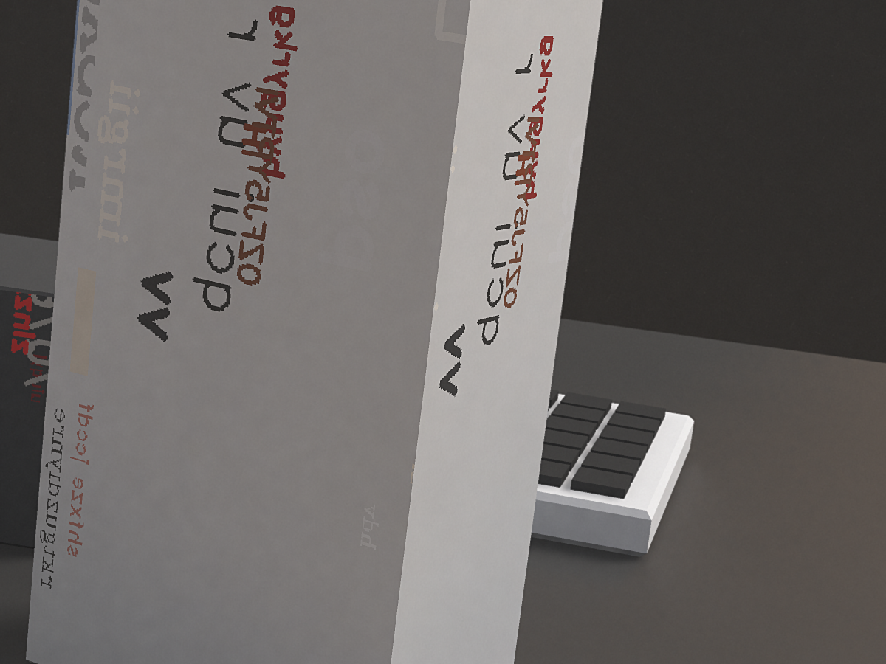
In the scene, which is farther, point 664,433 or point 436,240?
point 664,433

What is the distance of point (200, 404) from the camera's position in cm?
38.3

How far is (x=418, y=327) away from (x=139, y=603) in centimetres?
9.3

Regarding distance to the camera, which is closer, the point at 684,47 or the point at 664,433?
the point at 664,433

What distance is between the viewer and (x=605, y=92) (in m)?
1.112

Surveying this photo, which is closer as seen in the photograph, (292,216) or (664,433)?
(292,216)

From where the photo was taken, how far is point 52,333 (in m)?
0.400

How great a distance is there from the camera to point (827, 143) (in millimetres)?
1104

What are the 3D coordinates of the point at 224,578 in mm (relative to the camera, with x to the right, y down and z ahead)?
(-45, 51, 385)

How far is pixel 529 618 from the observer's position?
1.576 feet

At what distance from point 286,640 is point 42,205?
2.704 ft

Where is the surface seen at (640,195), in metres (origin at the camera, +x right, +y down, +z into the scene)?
(0.118, -0.081, 1.121)

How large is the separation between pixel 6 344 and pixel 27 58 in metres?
0.705

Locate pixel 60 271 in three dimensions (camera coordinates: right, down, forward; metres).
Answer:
(-0.081, -0.013, 0.396)

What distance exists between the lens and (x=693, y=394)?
75.8cm

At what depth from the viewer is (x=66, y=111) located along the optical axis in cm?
115.0

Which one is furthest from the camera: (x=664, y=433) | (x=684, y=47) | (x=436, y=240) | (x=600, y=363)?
(x=684, y=47)

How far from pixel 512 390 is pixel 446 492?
0.030 metres

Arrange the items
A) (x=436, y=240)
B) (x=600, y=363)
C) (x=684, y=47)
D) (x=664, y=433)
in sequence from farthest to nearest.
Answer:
(x=684, y=47)
(x=600, y=363)
(x=664, y=433)
(x=436, y=240)

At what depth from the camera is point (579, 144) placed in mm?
396

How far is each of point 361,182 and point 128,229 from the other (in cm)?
5.7

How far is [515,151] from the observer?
0.371m

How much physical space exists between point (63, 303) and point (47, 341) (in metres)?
0.081
